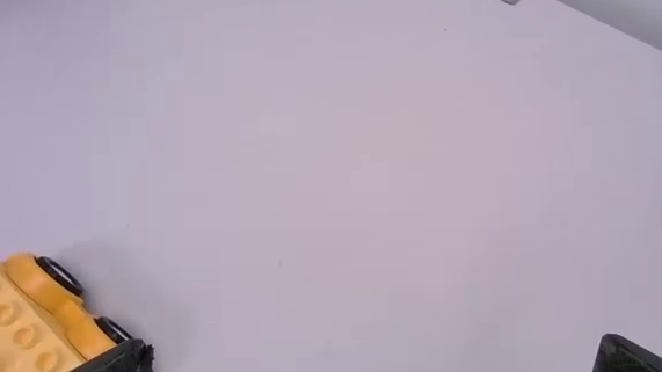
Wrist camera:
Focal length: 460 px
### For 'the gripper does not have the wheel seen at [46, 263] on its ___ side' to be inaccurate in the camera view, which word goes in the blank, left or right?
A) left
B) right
A)

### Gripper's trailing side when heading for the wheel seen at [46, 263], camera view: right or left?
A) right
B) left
A)

